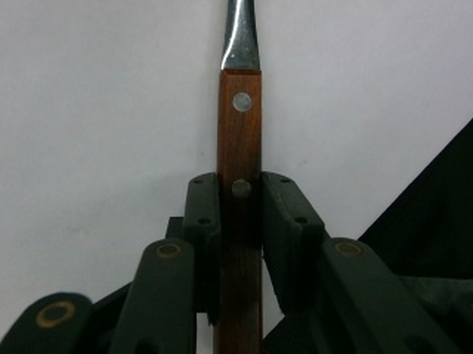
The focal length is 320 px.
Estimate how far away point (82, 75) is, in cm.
10.5
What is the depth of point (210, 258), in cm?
6.9
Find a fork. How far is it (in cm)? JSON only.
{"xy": [240, 133], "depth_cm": 9.0}
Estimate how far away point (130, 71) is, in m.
0.106
